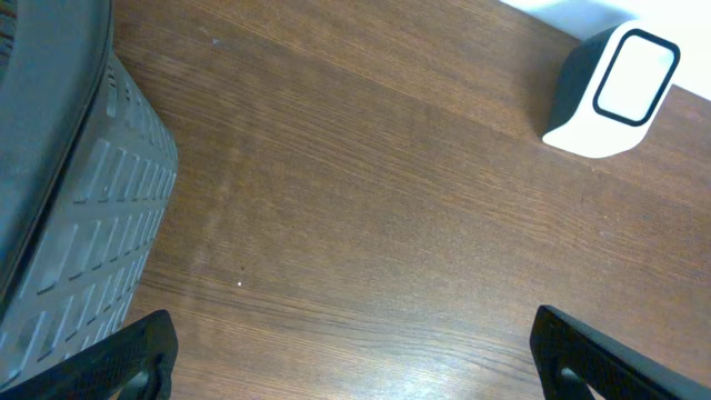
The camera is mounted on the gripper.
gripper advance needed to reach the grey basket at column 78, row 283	2.5 in
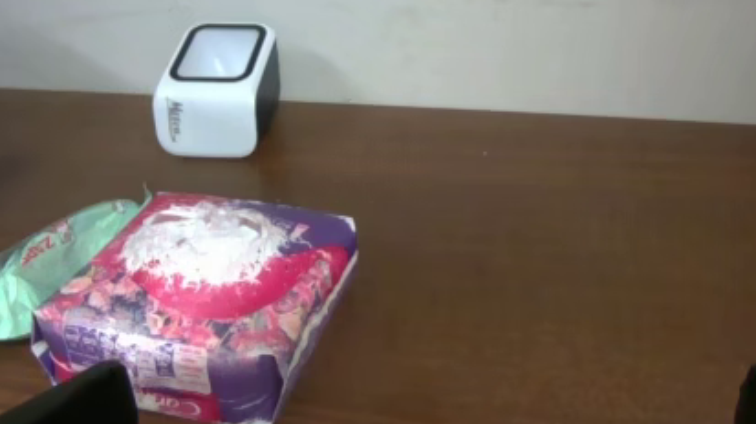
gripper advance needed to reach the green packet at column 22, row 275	7.8 in
